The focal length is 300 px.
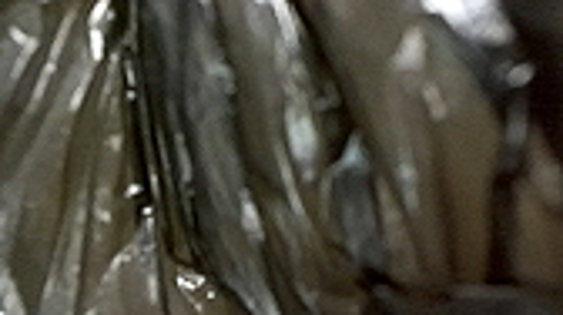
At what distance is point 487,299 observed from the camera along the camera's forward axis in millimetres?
97

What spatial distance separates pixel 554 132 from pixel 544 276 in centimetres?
4.4

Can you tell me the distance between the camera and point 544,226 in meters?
0.09

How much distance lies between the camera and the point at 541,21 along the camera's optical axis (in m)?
0.09

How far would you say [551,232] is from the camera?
93mm

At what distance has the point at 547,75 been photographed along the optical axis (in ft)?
0.29

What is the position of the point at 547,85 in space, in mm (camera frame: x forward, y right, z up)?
(90, 79, 21)

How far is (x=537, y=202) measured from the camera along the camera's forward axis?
94mm

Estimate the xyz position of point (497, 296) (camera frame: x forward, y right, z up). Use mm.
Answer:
(96, 69, -44)

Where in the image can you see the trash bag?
(242, 169)

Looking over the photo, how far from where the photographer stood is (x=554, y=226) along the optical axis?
0.09 m

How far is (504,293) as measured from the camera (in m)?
0.10
